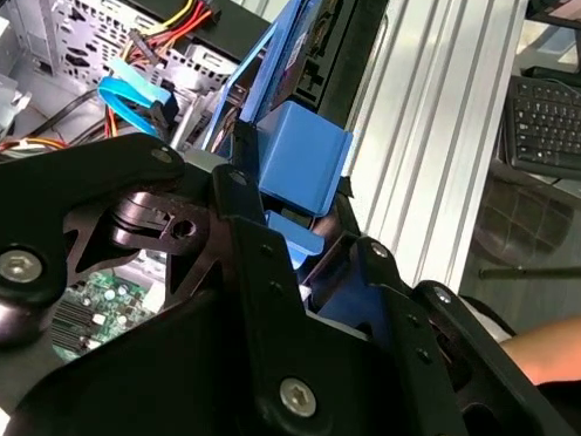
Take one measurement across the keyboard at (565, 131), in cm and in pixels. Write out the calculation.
True size ≈ 15.5 cm
Opposite edges: (559, 178), (571, 86)
Size in pixels = √((571 - 559)² + (178 - 86)²) = 93 px
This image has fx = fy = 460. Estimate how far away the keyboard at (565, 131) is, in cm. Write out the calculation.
Depth = focal length × true size / size in pixels = 460 × 15.5 / 93 = 76.7 cm
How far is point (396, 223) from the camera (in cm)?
52.5
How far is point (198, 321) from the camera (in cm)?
7.8
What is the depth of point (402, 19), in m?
0.572
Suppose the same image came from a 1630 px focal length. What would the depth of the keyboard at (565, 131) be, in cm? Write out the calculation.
Depth = focal length × true size / size in pixels = 1630 × 15.5 / 93 = 271.7 cm
